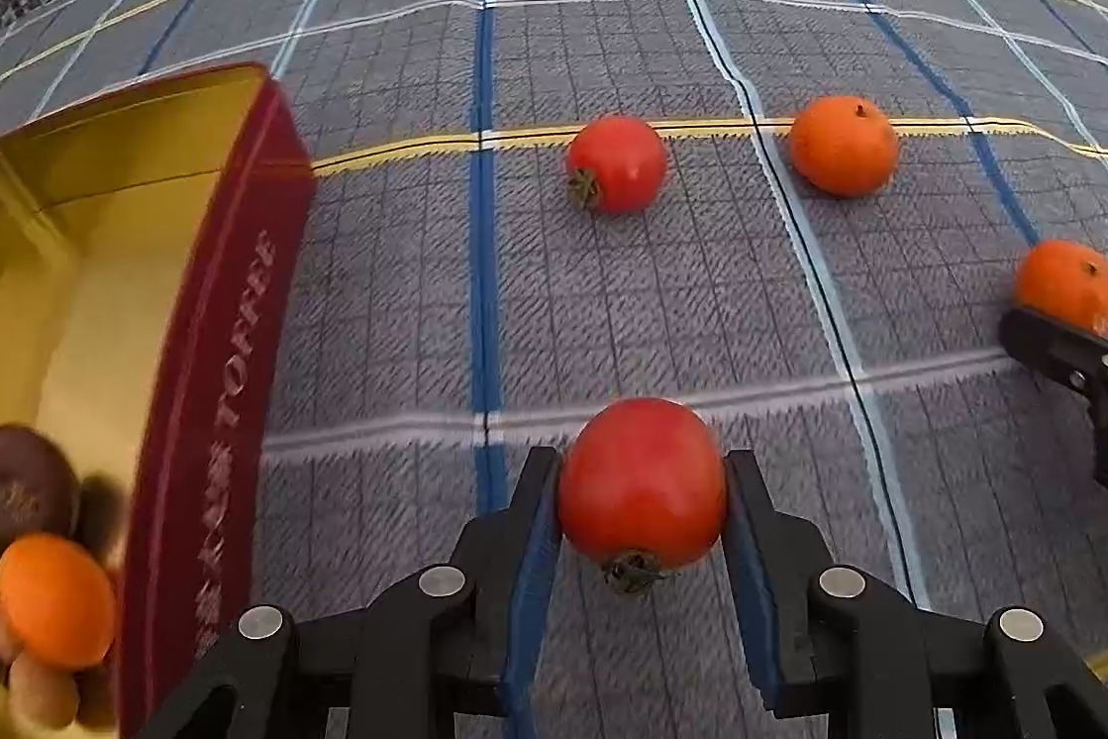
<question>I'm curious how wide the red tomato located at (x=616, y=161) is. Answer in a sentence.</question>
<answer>The red tomato located at (x=616, y=161) is roughly 3.0 cm across.</answer>
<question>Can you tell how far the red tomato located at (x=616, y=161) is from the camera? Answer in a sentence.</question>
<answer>Along the camera's viewing axis, the red tomato located at (x=616, y=161) is 17.7 cm out.</answer>
